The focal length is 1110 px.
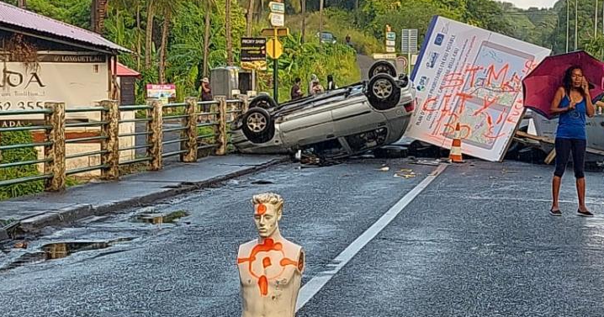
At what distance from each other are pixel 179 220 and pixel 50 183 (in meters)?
3.14

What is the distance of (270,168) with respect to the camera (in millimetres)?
21648

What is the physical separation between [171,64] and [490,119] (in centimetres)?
3813

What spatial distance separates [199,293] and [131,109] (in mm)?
11192

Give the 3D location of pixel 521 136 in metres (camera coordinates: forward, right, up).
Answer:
(22.48, 4.46, 0.44)

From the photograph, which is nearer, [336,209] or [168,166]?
[336,209]

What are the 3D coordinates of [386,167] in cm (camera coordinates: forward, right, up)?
(2110, 161, -18)

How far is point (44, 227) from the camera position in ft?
39.4

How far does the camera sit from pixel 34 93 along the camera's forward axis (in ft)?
75.8

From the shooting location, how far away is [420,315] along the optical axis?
7.25 meters

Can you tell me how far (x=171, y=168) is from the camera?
20.0 m

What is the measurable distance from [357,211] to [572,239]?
3.18 metres

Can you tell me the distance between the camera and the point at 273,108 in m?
24.0

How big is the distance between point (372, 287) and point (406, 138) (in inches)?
608

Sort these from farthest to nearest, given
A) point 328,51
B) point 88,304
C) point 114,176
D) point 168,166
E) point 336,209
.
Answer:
point 328,51 > point 168,166 > point 114,176 > point 336,209 > point 88,304

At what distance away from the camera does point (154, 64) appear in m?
58.3

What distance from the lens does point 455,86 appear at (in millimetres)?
22203

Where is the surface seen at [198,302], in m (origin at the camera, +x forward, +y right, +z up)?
(7.72, -0.71, -1.00)

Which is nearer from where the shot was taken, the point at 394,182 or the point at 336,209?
the point at 336,209

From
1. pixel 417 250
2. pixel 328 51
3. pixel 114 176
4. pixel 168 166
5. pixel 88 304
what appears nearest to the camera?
pixel 88 304

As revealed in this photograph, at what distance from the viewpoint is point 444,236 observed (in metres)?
11.2

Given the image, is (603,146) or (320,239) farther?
(603,146)

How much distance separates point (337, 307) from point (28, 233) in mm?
5094
